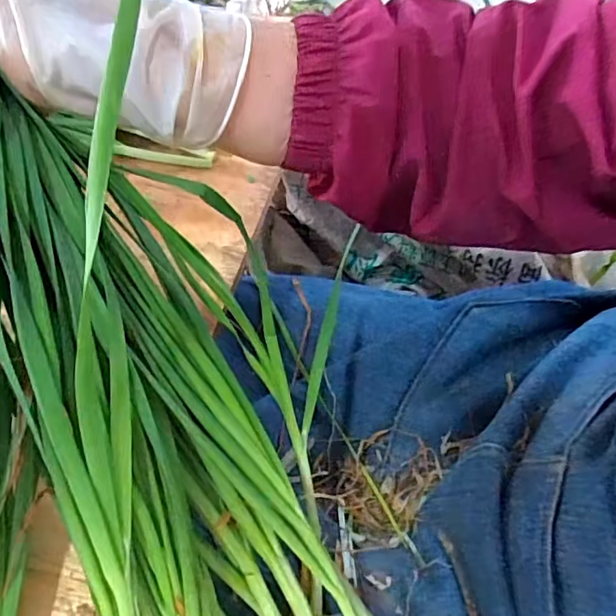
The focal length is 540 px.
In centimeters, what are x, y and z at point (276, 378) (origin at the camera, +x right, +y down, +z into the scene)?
(-1.9, 4.0, 31.0)

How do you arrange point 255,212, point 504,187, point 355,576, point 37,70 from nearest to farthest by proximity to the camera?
1. point 37,70
2. point 504,187
3. point 355,576
4. point 255,212

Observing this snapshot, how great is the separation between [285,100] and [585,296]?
253 mm

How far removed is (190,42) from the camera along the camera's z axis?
0.234m

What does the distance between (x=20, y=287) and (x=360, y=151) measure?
6.30 inches

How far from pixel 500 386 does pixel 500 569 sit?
134 mm

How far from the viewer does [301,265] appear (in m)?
0.768

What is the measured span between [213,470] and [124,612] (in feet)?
0.220

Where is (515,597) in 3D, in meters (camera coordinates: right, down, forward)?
(0.099, 0.140, 0.276)

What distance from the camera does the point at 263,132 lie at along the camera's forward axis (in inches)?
10.08

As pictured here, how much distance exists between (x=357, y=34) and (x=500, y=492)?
0.243m

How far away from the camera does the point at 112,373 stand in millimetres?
227

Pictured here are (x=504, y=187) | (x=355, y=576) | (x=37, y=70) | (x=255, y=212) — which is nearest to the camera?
(x=37, y=70)

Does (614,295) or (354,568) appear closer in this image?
(354,568)

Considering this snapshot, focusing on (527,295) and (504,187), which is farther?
(527,295)

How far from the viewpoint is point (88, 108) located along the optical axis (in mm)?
247

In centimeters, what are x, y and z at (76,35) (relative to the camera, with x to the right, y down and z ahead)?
(-9.9, -11.7, 22.3)

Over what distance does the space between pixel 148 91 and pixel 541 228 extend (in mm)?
198

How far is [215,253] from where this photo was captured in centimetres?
34.4

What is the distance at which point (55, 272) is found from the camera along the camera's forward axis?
22.2 cm

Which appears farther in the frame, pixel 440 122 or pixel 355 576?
pixel 355 576

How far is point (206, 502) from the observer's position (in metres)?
0.246

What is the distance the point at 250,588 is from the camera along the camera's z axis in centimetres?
24.8
